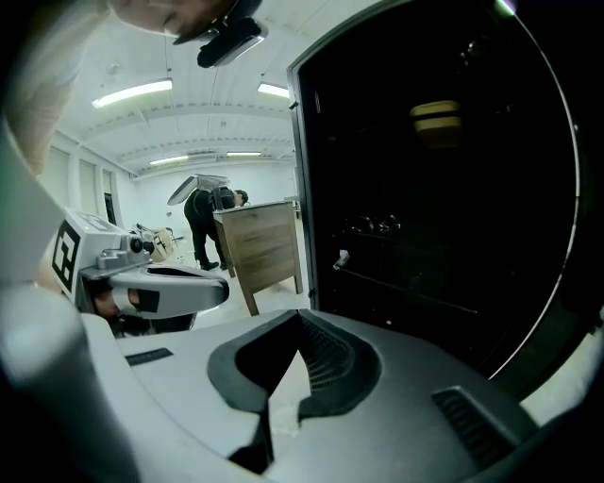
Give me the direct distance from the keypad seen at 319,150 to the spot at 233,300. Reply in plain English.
I can't tell, because I don't see any keypad.
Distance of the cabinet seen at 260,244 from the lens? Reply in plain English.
0.88 m or so.
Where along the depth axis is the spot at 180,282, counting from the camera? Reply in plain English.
About 0.09 m.
